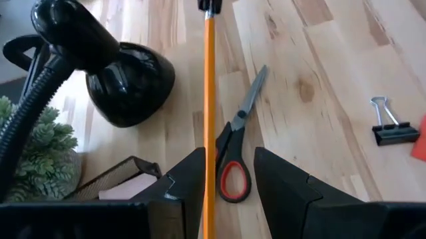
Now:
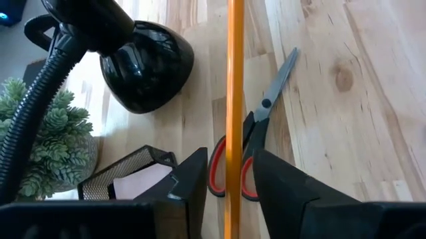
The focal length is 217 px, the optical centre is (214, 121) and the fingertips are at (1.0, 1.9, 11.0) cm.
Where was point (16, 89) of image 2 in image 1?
[2, 106]
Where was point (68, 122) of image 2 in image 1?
[53, 137]
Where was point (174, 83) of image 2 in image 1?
[156, 98]
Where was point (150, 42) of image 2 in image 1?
[134, 61]
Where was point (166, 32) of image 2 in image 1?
[149, 52]
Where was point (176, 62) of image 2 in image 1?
[158, 78]
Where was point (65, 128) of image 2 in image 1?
[50, 143]
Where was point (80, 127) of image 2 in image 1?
[65, 142]
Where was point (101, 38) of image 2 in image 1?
[88, 58]
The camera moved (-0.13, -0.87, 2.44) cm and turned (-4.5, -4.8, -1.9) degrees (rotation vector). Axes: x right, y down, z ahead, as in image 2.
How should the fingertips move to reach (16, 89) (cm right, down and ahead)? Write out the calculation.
In image 1: (2, 106)
Lens distortion: small
Without the rotation = (2, 106) rotated by (4.5, 4.8, 1.9) degrees = (34, 84)
Disparity in x = 34 - 16 = 18 px
Pixels from centre = 34 - 214 = -180 px
Depth = (focal length * move right - pixels from centre * move ahead) / disparity = (217 * (-0.13) - (-180) * 2.44) / 18 = (-28.21 - (-439.2)) / 18 = 410.99 / 18 = 22.8 cm
Right of the camera ~ -21.2 cm
Down from the camera ~ -3.4 cm
From the fingertips = (right, down, depth) - fingertips = (-21.2, -3.4, 22.8) - (1.0, 1.9, 11.0) = (-22.2, -5.3, 11.8) cm
Is that point where the fingertips would close? no
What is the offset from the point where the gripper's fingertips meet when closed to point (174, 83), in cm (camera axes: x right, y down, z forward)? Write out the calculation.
In image 1: (156, 98)
Lens distortion: small
Without the rotation = (156, 98) rotated by (4.5, 4.8, 1.9) degrees = (176, 80)
Disparity in y = 80 - 83 = -3 px, too small to triangulate
Depth by eye ~ 27.5 cm
Right of the camera = (x - centre x) * depth / focal length = (174 - 214) * 27.5 / 217 = -5.1 cm
Down from the camera = (y - centre y) * depth / focal length = (83 - 121) * 27.5 / 217 = -4.8 cm
From the fingertips = (right, down, depth) - fingertips = (-5.1, -4.8, 27.5) - (1.0, 1.9, 11.0) = (-6.1, -6.7, 16.5) cm
Is that point where the fingertips would close? no
